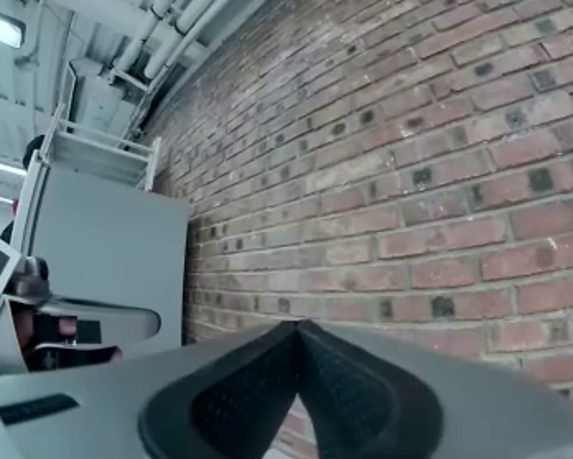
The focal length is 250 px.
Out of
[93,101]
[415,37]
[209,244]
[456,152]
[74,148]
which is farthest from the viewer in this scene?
[93,101]

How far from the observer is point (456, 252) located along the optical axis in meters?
0.368

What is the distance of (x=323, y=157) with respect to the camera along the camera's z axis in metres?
0.586

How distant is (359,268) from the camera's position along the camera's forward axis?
48.8cm

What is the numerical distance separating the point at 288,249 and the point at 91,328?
49.0cm

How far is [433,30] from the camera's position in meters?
0.404

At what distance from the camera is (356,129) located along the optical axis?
52.9cm

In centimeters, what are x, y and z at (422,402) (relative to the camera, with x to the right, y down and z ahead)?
(3.3, 4.4, 5.2)

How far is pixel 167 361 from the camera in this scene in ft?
0.246

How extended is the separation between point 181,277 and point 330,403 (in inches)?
33.89

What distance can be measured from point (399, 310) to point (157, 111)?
2348mm

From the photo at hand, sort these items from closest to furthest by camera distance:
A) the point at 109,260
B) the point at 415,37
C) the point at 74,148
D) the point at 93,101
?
the point at 415,37 → the point at 109,260 → the point at 74,148 → the point at 93,101

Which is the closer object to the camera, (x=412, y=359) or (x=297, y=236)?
(x=412, y=359)

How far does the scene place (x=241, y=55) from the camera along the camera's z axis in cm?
99.9

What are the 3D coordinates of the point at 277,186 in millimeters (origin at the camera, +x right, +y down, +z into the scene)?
(-26, -120, 687)

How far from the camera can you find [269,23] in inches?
34.94

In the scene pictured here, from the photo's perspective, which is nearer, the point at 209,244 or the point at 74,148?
the point at 209,244

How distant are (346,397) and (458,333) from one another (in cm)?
39.5

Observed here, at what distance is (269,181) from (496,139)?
56.6 centimetres

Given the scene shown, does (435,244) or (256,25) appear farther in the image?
(256,25)

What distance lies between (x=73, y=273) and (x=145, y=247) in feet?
0.780

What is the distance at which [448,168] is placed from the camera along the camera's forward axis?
0.387 metres

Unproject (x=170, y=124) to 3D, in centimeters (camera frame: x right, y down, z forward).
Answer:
(-80.9, -71.0, 152.7)
